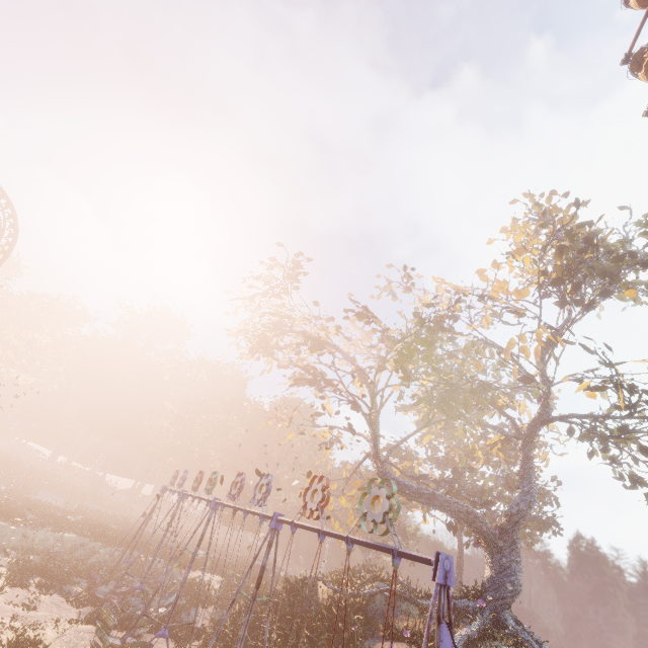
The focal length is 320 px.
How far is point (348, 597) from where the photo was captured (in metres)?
16.2

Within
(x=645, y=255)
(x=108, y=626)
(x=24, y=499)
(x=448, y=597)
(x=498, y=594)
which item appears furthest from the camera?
(x=24, y=499)

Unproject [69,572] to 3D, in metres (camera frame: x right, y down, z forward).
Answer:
(-16.20, 15.81, 20.61)

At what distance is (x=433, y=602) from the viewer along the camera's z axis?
4.98 meters

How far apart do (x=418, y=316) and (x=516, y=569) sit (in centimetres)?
1624

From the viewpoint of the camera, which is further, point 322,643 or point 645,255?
point 645,255

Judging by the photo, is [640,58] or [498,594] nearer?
[498,594]

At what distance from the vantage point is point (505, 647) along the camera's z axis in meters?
13.6

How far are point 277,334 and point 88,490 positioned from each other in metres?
51.6

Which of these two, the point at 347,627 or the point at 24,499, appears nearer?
the point at 347,627

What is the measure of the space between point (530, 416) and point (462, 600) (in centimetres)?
1738

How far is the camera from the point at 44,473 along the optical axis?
52.3 m

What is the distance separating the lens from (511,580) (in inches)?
674

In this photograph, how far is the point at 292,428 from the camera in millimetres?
64000

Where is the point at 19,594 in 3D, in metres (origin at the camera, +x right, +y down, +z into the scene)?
(-14.94, 13.30, 15.91)

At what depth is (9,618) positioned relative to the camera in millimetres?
13383

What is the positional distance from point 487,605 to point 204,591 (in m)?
20.2

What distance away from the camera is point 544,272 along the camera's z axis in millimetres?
23406

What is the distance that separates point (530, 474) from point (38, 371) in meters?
75.1

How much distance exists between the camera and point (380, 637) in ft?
49.3

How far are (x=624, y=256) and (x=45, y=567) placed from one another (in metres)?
41.9

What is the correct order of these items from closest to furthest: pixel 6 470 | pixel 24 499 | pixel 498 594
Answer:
pixel 498 594, pixel 24 499, pixel 6 470

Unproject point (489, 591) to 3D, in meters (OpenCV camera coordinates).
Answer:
(8.81, 14.25, 17.23)
